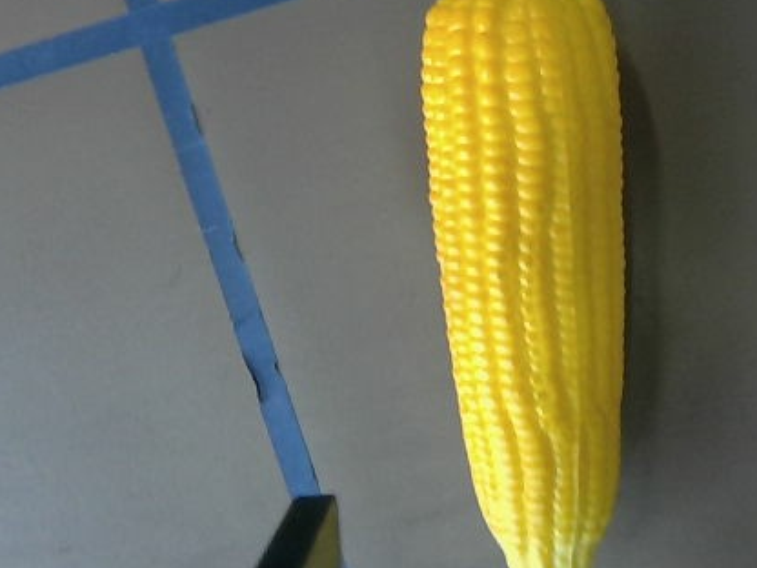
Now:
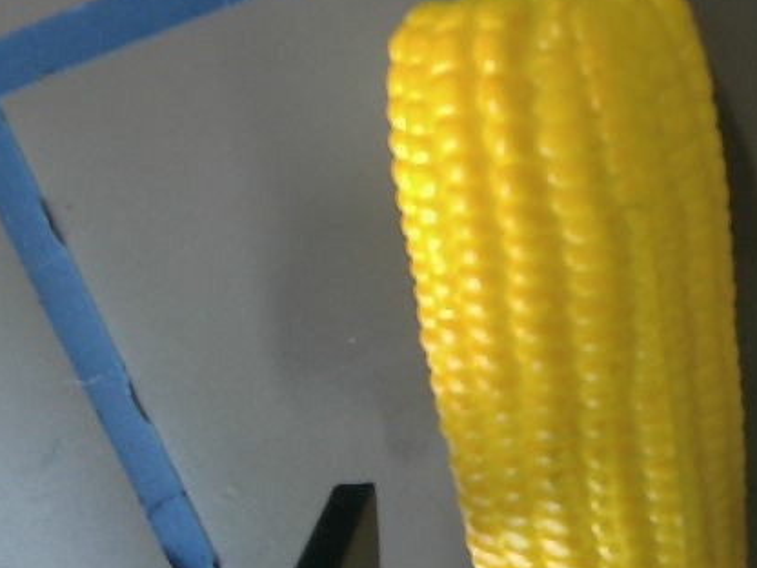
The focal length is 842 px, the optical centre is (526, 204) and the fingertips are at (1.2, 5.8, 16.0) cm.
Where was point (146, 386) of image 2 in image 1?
[244, 237]
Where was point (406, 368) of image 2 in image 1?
[415, 237]
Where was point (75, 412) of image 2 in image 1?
[194, 250]
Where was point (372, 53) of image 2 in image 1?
[413, 25]
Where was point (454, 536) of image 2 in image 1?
[439, 358]
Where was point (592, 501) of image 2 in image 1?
[522, 291]
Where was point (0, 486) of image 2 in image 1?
[138, 299]
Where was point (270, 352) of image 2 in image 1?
[327, 219]
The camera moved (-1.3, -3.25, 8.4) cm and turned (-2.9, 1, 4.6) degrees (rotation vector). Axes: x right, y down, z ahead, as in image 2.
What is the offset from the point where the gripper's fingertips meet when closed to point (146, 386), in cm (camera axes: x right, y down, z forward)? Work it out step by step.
Same point in image 1: (244, 237)
Lens distortion: small
With the camera's turn undone = (244, 237) rotated by (2.9, -1, -4.6) degrees = (230, 218)
Parallax in y = 218 − 386 = -168 px
Pixels from centre = 218 − 204 = 14 px
Depth = (focal length × move down − pixels from centre × move ahead) / parallax = (842 × (-3.25) − 14 × 8.4) / (-168) = (-2736.5 − 117.6) / (-168) = -2854.1 / (-168) = 17.0 cm
Right of the camera = (x − centre x) × depth / focal length = (146 − 526) × 17.0 / 842 = -7.7 cm
Down from the camera = (y − centre y) × depth / focal length = (386 − 204) × 17.0 / 842 = 3.7 cm
Offset = (right, down, depth) − fingertips = (-7.7, 3.7, 17.0) − (1.2, 5.8, 16.0) = (-8.9, -2.1, 1.0) cm
Between the fingers? no
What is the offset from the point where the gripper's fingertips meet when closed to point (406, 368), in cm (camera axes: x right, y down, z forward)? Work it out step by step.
Same point in image 1: (415, 237)
Lens distortion: small
With the camera's turn undone = (415, 237) rotated by (2.9, -1, -4.6) degrees = (401, 204)
Parallax in y = 204 − 368 = -164 px
Pixels from centre = 204 − 204 = 0 px
Depth = (focal length × move down − pixels from centre × move ahead) / parallax = (842 × (-3.25) − 0 × 8.4) / (-164) = (-2736.5 − 0) / (-164) = -2736.5 / (-164) = 16.7 cm
Right of the camera = (x − centre x) × depth / focal length = (406 − 526) × 16.7 / 842 = -2.4 cm
Down from the camera = (y − centre y) × depth / focal length = (368 − 204) × 16.7 / 842 = 3.3 cm
Offset = (right, down, depth) − fingertips = (-2.4, 3.3, 16.7) − (1.2, 5.8, 16.0) = (-3.6, -2.5, 0.7) cm
Between the fingers? no
